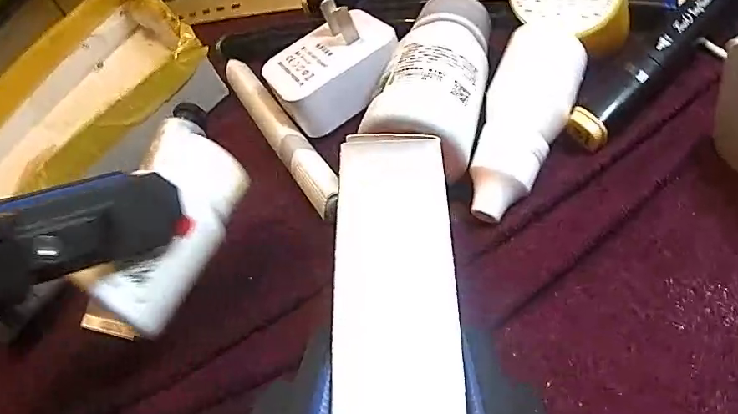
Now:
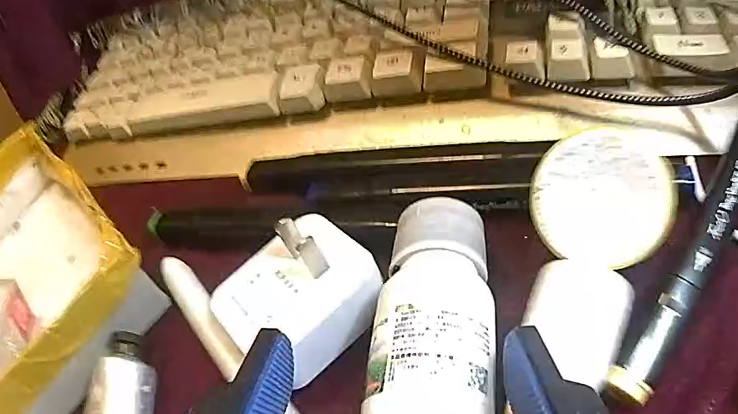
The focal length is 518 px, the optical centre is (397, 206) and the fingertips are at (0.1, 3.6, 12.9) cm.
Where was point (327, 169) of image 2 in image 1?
out of view
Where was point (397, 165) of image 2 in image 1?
out of view
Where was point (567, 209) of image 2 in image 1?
out of view
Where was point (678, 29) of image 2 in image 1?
out of view
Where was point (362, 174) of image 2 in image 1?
out of view
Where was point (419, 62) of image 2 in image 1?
out of view
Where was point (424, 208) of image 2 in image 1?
out of view
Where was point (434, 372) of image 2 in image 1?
[424, 78]
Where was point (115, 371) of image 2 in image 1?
[174, 131]
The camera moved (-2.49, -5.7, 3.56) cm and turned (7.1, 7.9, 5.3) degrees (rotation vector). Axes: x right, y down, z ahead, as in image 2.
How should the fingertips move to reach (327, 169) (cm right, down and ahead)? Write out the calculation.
In image 1: out of view, so can't triangulate
Estimated depth ≈ 20.6 cm
Right of the camera = (x − centre x) × depth ÷ focal length = (327 − 397) × 20.6 ÷ 518 = -2.8 cm
Down from the camera = (y − centre y) × depth ÷ focal length = (169 − 206) × 20.6 ÷ 518 = -1.5 cm
From the fingertips = (right, down, depth) − fingertips = (-2.8, -1.5, 20.6) − (0.1, 3.6, 12.9) = (-2.9, -5.1, 7.7) cm
If I closed now, would that point be between the fingertips? no
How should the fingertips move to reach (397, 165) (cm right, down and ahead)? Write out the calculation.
In image 1: out of view, so can't triangulate
Estimated depth ≈ 19.7 cm
Right of the camera = (x − centre x) × depth ÷ focal length = (397 − 397) × 19.7 ÷ 518 = 0.0 cm
Down from the camera = (y − centre y) × depth ÷ focal length = (165 − 206) × 19.7 ÷ 518 = -1.6 cm
From the fingertips = (right, down, depth) − fingertips = (0.0, -1.6, 19.7) − (0.1, 3.6, 12.9) = (-0.1, -5.2, 6.8) cm
If I closed now, would that point be between the fingertips? no
